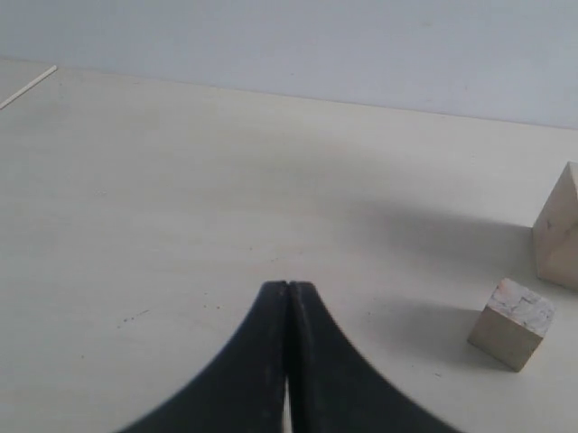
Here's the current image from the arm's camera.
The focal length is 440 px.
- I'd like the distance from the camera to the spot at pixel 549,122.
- 66.6 centimeters
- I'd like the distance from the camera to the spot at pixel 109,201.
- 41.7 centimeters
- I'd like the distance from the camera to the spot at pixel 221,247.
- 38.2 centimeters
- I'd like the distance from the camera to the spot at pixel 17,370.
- 27.6 centimeters
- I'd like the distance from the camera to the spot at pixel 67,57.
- 64.7 centimeters
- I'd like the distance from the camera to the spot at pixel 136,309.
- 32.1 centimeters
